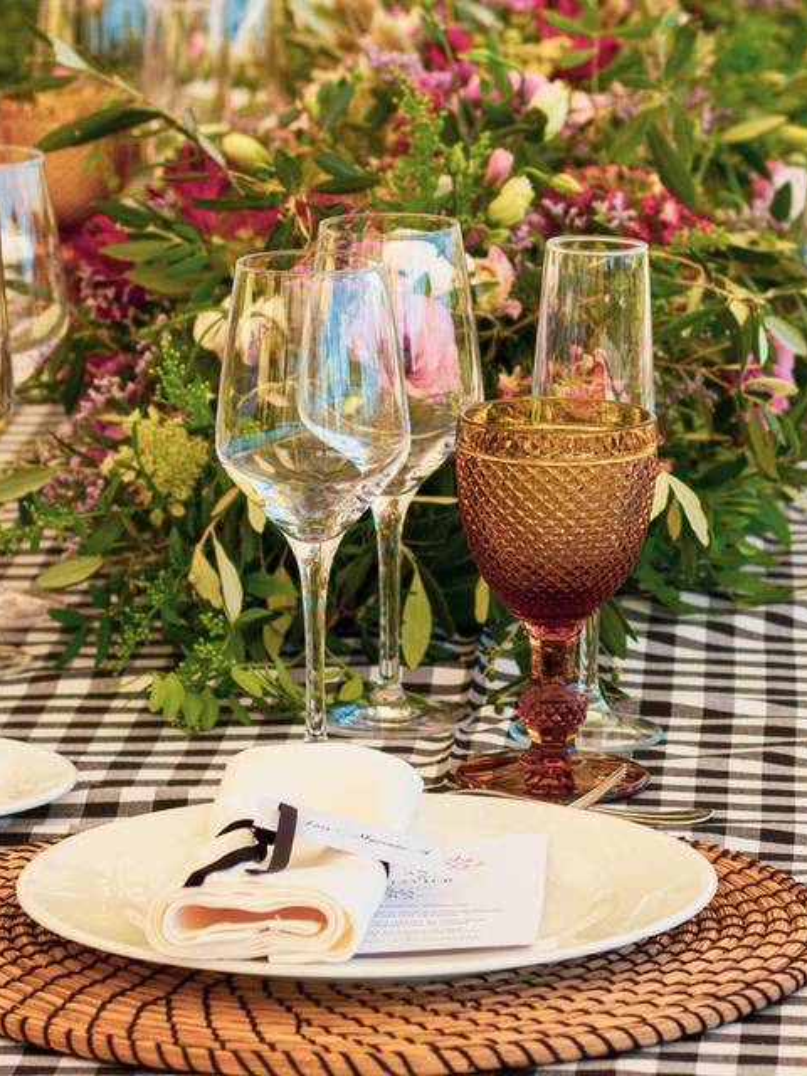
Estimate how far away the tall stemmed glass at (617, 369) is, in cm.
194.8
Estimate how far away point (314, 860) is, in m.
1.694
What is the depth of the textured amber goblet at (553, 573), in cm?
188.9
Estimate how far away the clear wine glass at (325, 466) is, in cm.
184.1
